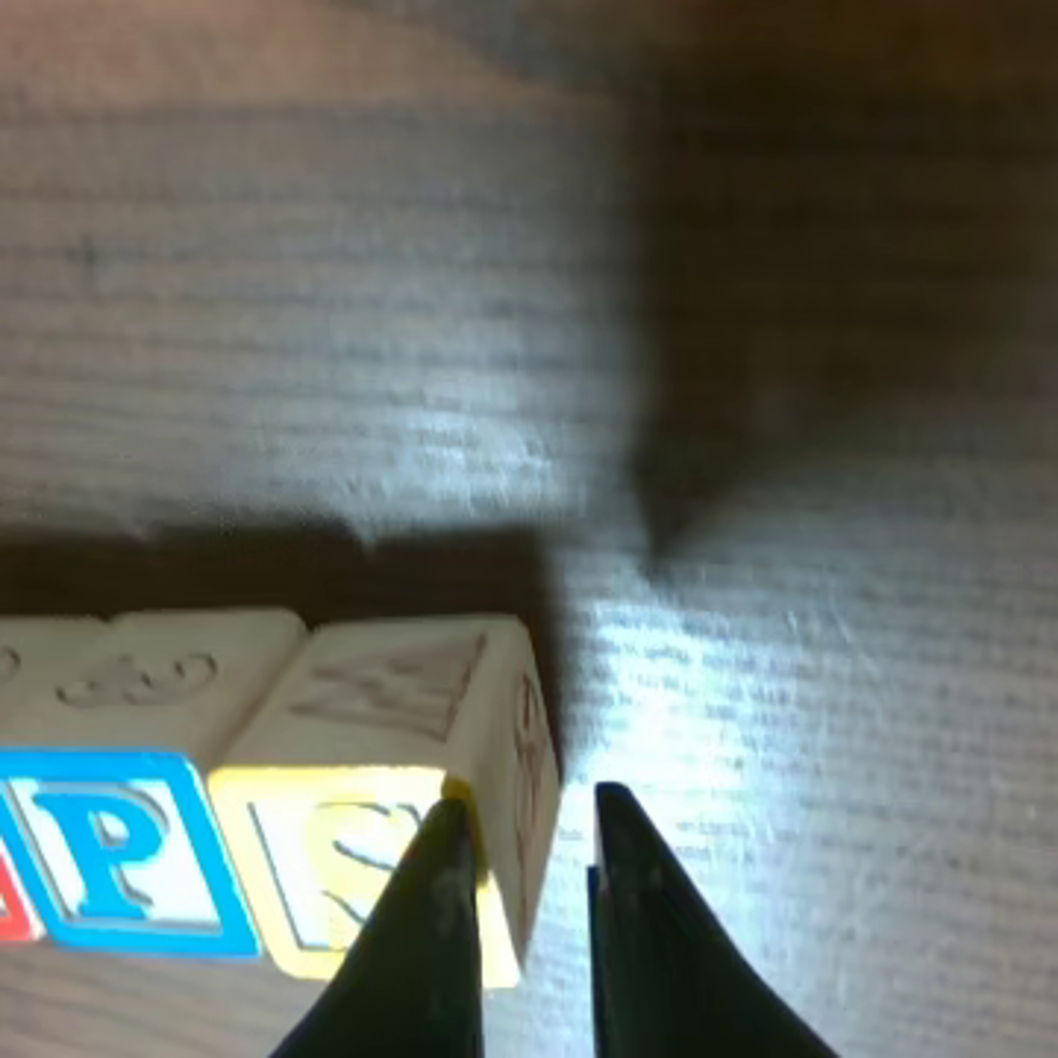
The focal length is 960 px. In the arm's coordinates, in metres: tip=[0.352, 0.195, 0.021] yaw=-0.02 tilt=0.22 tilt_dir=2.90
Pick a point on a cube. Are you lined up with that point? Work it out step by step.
Cube: pixel (395, 721)
Spot straight below the gripper: (543, 760)
Gap right in the image ≈ -0.014 m
Gap up in the image ≈ 0.010 m
Image right, in the arm's axes = (cos(yaw), sin(yaw)) = (cos(-0.02), sin(-0.02)) = (1.000, -0.020)
Image up, in the arm's axes = (-sin(yaw), cos(yaw)) = (0.020, 1.000)
Move = gap right · image right + gap up · image up = -0.014 · (1.000, -0.020) + 0.010 · (0.020, 1.000) = (-0.014, 0.010) m
Target = tip + move = (0.352, 0.195) + (-0.014, 0.010) = (0.338, 0.205) m
Length of the move = √((-0.014)² + 0.010²) = 0.017 m
Lined up (within 0.02 m)? 0.017 < 0.02, so yes
